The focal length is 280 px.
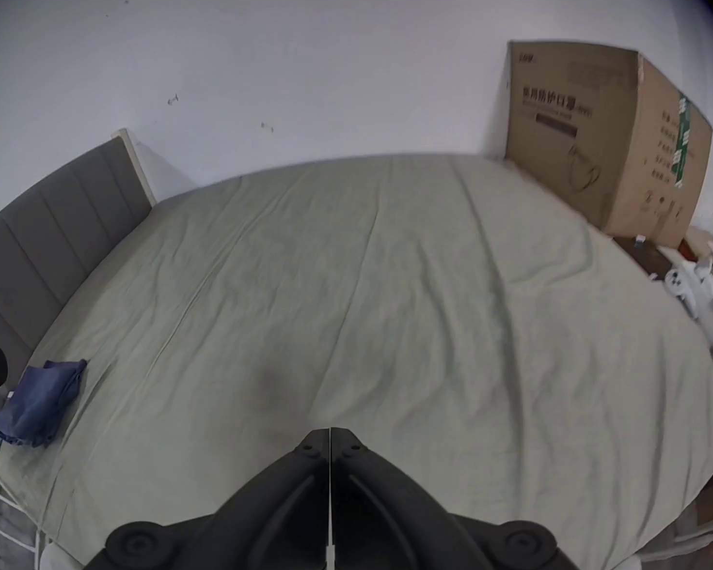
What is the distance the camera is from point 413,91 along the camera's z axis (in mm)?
824

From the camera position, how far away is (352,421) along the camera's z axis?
250 mm

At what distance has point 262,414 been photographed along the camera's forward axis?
25.7 centimetres

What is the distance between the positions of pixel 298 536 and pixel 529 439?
26.5cm

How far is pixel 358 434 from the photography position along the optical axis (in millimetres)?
239

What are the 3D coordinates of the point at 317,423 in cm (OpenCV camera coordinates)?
(-3.8, 13.8, 25.0)

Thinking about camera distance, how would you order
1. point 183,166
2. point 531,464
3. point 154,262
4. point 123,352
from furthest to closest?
point 183,166 > point 154,262 > point 123,352 > point 531,464

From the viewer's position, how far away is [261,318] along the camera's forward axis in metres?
0.36

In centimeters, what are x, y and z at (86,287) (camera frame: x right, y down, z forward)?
(-74.5, -2.1, 51.4)

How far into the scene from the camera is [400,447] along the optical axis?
22.6 centimetres

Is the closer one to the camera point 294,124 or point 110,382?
point 110,382

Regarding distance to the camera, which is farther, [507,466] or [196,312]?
[196,312]

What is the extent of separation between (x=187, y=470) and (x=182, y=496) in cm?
3.0

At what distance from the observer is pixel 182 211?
0.77 meters

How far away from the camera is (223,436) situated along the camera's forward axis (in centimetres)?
23.7

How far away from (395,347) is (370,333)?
38 millimetres

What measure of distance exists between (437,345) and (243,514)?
29.6cm

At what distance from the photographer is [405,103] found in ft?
2.81

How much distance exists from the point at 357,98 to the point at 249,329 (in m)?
0.88

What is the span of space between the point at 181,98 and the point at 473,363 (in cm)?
119.3

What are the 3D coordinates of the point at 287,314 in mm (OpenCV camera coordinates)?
(-95, 40, 367)

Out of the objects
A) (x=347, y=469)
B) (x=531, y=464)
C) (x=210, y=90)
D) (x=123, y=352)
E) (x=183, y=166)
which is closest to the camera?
(x=347, y=469)

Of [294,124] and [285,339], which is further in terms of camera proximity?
[294,124]
